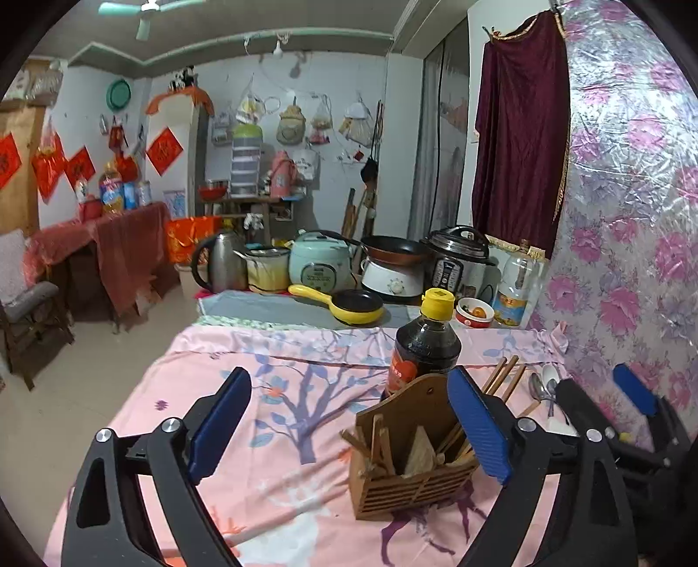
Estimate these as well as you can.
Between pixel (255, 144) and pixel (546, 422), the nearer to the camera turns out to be pixel (546, 422).
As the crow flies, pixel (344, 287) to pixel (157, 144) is 223.8 cm.
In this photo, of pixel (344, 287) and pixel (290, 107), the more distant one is pixel (290, 107).
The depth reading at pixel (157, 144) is 161.0 cm.
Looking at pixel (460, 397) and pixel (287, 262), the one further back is pixel (287, 262).
